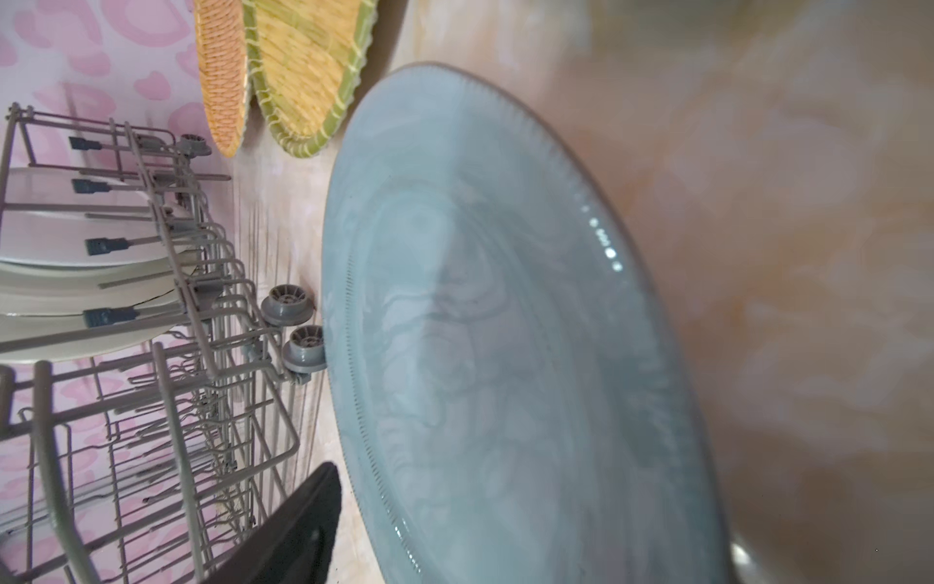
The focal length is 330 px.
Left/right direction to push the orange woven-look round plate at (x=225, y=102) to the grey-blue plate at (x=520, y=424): right.
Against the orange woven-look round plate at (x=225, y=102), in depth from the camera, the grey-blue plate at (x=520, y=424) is closer.
